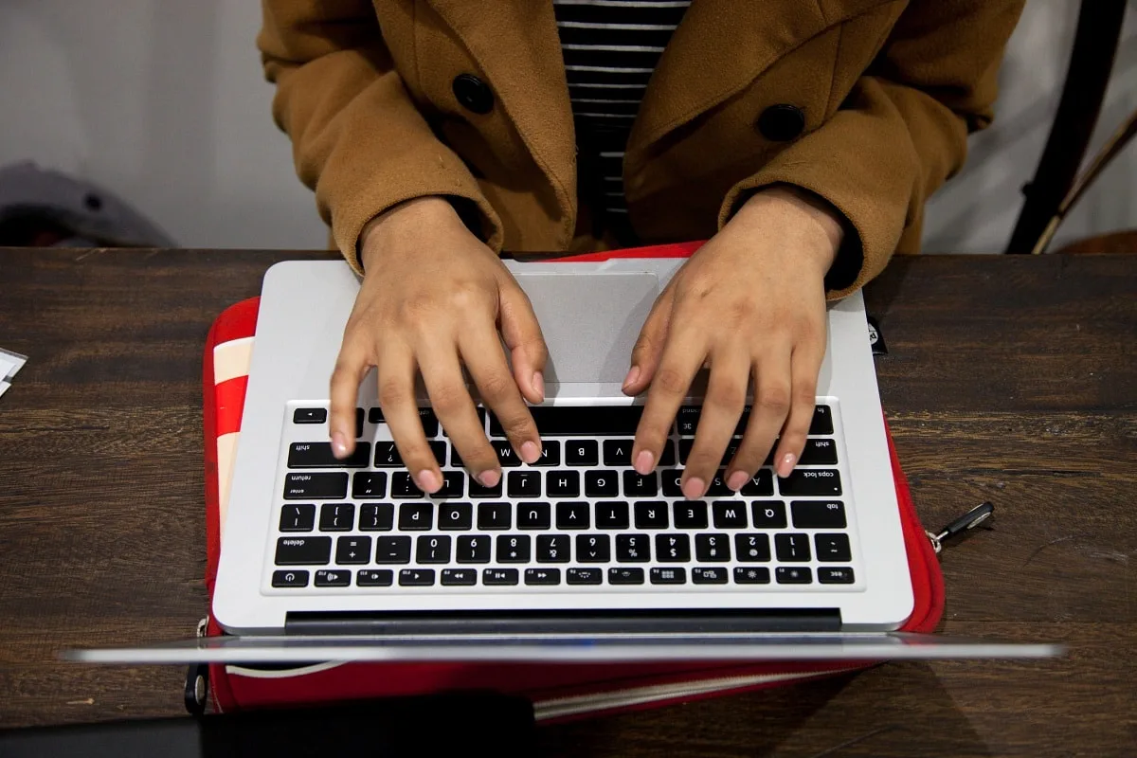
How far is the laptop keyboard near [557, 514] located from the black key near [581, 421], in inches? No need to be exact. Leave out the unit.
2
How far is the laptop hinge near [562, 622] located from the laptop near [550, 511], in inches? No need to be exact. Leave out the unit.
2
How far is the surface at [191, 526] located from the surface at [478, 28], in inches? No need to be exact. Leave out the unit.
11
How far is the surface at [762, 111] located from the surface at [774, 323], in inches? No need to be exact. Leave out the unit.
6
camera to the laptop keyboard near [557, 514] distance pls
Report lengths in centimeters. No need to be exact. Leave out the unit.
46
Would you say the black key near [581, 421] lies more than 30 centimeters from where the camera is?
yes
